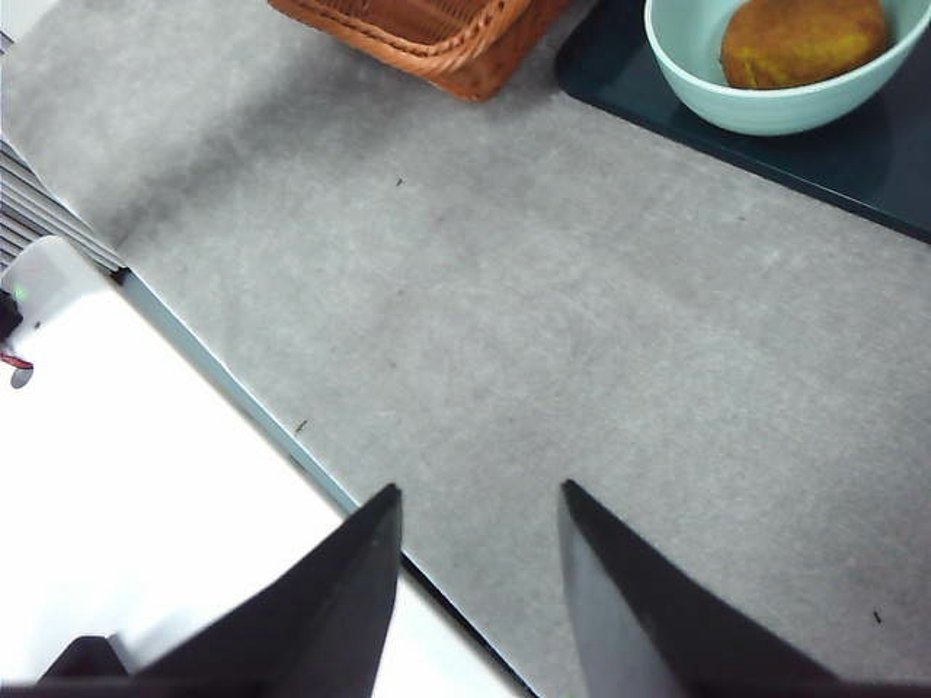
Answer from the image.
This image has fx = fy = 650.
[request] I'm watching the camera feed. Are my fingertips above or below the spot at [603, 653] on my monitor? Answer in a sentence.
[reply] In the photo, the fingertips are above the spot at [603, 653].
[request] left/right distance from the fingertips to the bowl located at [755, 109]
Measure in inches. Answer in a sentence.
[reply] The lateral shift required before the jaws line up with the bowl located at [755, 109] is 4.7 in right.
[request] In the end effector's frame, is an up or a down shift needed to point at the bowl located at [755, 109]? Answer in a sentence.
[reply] In the tool frame, pointing straight at the bowl located at [755, 109] requires the gripper to move up.
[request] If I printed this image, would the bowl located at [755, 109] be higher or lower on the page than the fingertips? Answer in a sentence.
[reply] In the image, the bowl located at [755, 109] appears higher than the fingertips.
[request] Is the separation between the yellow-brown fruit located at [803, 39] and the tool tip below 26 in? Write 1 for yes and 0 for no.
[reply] 1
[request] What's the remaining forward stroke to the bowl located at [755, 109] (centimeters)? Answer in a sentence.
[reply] The axial distance from the jaws to the bowl located at [755, 109] is 19.5 cm.
